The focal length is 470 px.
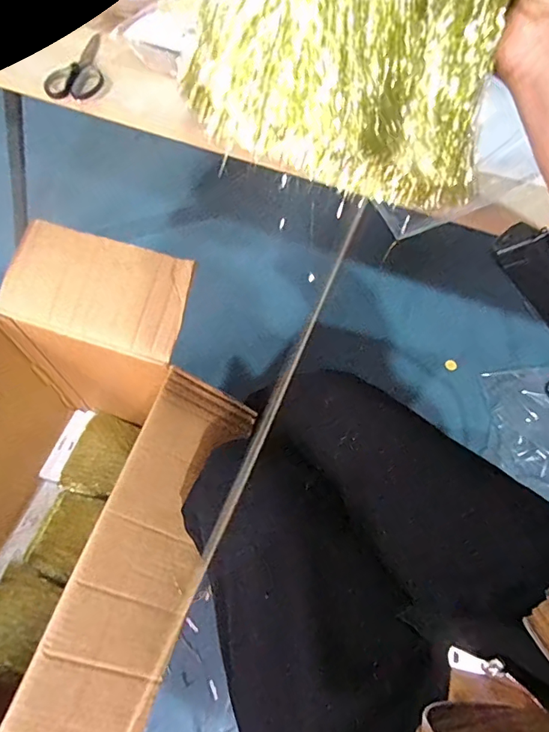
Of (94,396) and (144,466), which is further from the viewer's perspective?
(94,396)

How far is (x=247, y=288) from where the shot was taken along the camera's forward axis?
4.756ft

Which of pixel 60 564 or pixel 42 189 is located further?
pixel 42 189

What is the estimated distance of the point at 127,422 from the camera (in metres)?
1.02

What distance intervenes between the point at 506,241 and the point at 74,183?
4.571ft

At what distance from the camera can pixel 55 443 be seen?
1003mm

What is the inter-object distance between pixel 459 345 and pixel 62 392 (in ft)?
3.07

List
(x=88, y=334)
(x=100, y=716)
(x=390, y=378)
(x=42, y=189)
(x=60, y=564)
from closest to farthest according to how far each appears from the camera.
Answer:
(x=100, y=716) → (x=88, y=334) → (x=60, y=564) → (x=390, y=378) → (x=42, y=189)

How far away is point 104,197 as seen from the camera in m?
1.42

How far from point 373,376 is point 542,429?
39.5 cm

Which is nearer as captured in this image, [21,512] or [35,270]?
[35,270]

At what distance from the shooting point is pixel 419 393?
3.860 feet

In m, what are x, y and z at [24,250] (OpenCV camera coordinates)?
(-0.402, -0.185, 0.763)

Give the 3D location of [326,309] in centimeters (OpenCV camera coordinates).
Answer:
(13.6, -14.9, 124.1)

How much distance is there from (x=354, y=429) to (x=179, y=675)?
0.63 m

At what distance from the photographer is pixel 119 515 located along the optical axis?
2.008 feet

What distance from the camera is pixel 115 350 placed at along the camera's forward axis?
0.72 metres

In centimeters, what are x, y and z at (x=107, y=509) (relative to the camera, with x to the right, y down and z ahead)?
(-21.5, 18.4, 60.8)

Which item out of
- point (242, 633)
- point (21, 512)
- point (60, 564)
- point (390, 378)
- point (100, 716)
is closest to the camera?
point (242, 633)

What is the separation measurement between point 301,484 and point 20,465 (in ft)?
2.19

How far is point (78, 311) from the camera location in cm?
73.8

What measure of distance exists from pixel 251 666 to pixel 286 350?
34.09 inches

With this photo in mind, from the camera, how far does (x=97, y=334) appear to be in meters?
0.73
